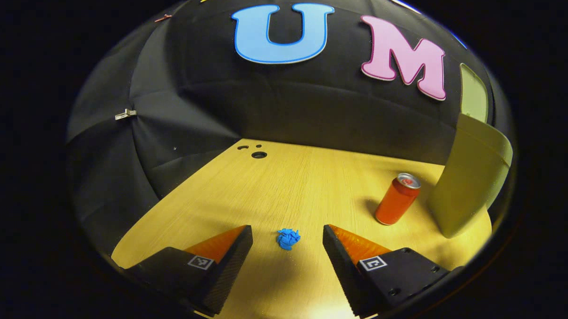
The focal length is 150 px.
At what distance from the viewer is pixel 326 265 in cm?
17.0

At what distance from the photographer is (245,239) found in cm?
12.1

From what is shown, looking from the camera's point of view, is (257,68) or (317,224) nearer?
(317,224)

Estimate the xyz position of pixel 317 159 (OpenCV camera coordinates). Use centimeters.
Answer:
(11.4, 0.2, 50.2)

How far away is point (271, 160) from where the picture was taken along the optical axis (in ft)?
1.614

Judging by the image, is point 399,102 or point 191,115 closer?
point 399,102

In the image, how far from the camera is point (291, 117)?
1.652 feet

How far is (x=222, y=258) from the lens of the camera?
0.079 meters

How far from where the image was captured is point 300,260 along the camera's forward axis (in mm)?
183

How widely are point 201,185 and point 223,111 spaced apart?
0.340 meters

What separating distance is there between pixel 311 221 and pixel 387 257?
8.33 inches

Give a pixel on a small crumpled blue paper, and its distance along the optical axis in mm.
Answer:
(288,238), 211 mm

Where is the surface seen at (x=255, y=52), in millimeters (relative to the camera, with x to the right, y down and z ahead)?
(-89, -381, 354)

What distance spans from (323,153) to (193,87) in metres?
0.599

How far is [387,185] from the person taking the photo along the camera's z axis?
0.362 meters

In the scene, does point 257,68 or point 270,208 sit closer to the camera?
point 270,208

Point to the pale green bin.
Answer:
[469, 181]

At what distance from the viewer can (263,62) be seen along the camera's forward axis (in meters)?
0.377

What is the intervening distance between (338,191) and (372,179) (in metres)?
0.141

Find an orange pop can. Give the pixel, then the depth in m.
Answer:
[397,199], 0.210 m

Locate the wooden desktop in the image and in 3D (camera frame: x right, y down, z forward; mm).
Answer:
(289, 185), at (15, 73, 370)
